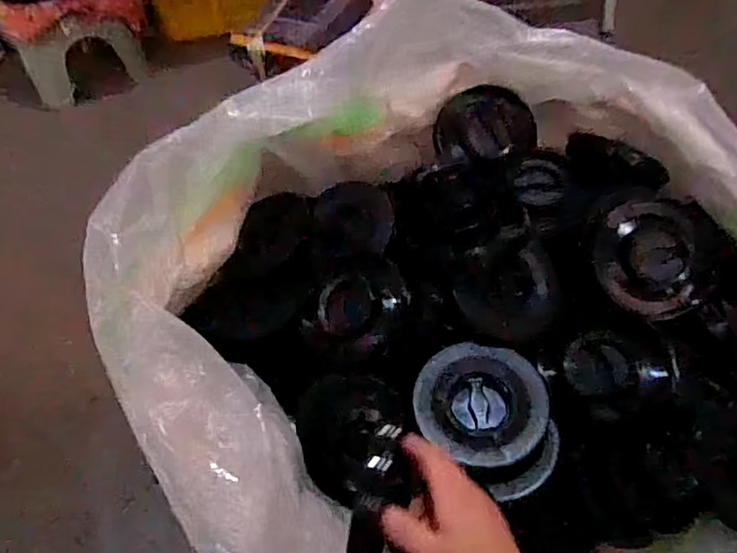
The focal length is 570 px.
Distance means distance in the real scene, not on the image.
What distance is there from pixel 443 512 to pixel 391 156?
1.462 feet

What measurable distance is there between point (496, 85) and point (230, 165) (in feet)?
1.203

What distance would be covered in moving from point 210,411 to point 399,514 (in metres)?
0.160

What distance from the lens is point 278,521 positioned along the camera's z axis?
43.5cm

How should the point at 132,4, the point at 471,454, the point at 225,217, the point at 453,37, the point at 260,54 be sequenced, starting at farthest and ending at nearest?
the point at 132,4, the point at 260,54, the point at 453,37, the point at 225,217, the point at 471,454

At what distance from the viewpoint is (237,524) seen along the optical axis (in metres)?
0.403

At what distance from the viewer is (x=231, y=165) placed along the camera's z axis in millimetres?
571

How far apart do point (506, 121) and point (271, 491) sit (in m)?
0.523

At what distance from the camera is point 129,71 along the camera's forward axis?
5.972 feet

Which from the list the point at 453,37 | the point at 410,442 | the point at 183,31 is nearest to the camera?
the point at 410,442

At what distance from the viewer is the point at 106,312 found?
0.424m

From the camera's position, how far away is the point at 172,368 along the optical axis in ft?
1.346

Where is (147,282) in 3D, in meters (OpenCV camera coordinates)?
(-0.168, 0.004, 0.437)

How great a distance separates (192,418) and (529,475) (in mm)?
322

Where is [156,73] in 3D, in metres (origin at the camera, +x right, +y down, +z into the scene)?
(-0.686, -0.659, 1.857)

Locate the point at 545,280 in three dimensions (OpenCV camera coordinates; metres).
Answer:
(0.195, 0.005, 0.630)

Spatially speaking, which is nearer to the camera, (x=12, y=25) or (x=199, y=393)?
(x=199, y=393)

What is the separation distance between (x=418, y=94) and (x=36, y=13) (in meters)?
1.350

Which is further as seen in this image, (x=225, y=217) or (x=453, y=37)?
(x=453, y=37)

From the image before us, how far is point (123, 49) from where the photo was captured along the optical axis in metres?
1.759

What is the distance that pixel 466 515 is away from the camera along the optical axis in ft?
1.398

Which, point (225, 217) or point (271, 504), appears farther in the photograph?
point (225, 217)

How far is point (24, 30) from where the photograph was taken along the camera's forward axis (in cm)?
158.4
